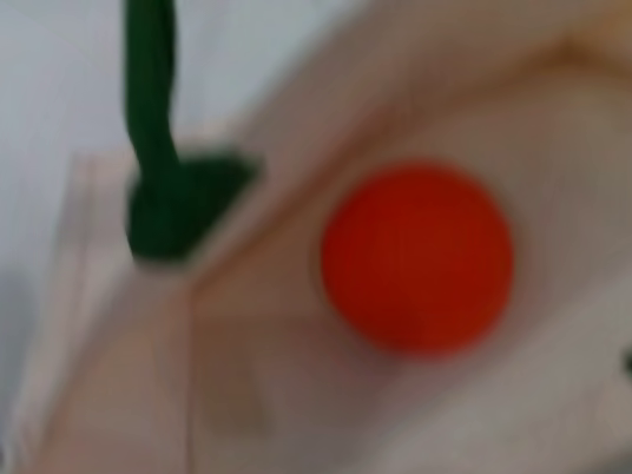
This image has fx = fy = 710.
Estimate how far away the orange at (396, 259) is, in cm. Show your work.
Physical span ≈ 10.5 cm
Edge pixels: (321, 259), (513, 259)
Span in the image = 513 - 321 = 192 px
Distance from the camera = focal length · physical span / span in the image = 710 · 10.5 / 192 = 38.8 cm
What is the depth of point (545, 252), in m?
0.401
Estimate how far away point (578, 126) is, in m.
0.423
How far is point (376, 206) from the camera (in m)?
0.386
